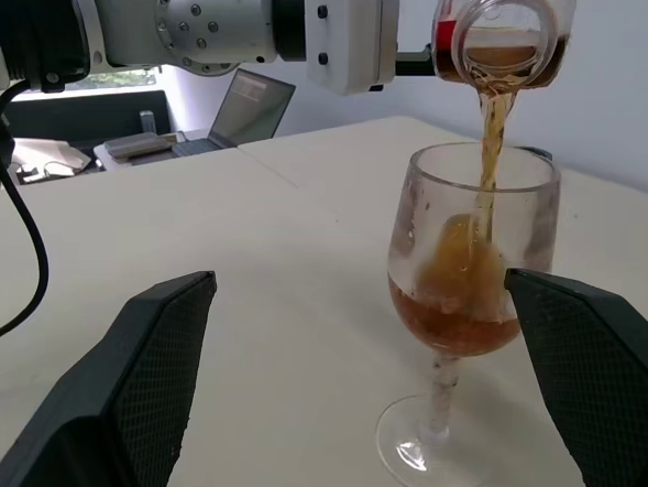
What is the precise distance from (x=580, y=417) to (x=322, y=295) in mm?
323

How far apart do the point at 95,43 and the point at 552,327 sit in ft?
0.84

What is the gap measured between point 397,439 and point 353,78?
21.0 cm

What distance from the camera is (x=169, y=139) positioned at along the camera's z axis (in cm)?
119.3

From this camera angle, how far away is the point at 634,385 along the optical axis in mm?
64

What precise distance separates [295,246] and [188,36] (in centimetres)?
26.6

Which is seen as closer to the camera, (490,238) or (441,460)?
(490,238)

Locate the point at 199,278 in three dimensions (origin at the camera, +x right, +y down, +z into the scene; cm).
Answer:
(-2.8, 0.8, 9.6)

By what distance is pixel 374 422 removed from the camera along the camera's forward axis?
10.90 inches

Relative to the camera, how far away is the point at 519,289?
0.10 m

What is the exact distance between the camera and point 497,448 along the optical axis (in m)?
0.26

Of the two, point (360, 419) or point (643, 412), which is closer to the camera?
point (643, 412)

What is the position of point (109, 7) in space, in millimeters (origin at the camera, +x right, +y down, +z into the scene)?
(-115, -126, 227)

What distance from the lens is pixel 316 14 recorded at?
0.680 ft

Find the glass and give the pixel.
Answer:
(471, 231)

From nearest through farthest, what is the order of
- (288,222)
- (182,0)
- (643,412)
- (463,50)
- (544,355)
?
1. (643,412)
2. (544,355)
3. (463,50)
4. (182,0)
5. (288,222)

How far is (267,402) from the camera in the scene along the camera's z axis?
0.951 feet

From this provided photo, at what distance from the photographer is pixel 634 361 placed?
6.4 centimetres
